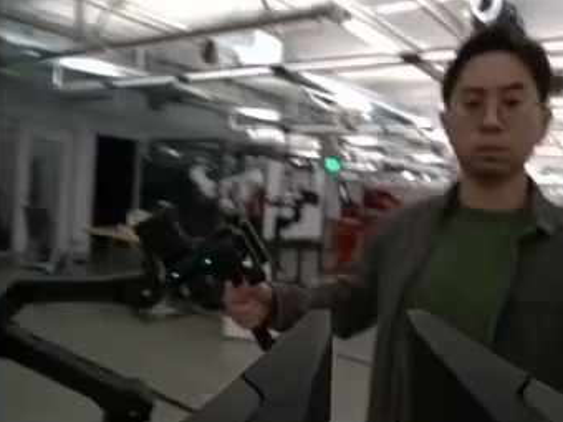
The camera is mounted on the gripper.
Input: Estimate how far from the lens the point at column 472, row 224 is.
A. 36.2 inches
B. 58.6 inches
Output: A
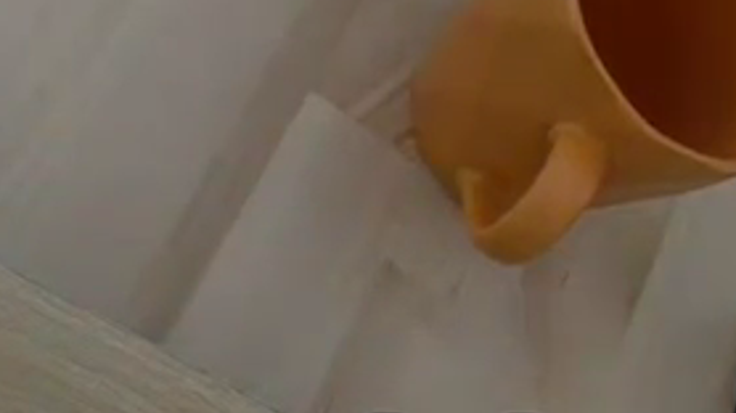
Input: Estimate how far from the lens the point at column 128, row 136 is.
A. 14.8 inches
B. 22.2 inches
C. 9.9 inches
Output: C
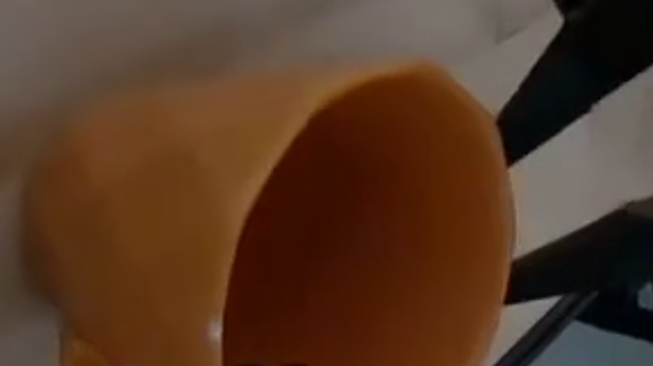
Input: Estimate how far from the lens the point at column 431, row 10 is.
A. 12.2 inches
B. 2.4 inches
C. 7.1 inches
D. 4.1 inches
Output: A
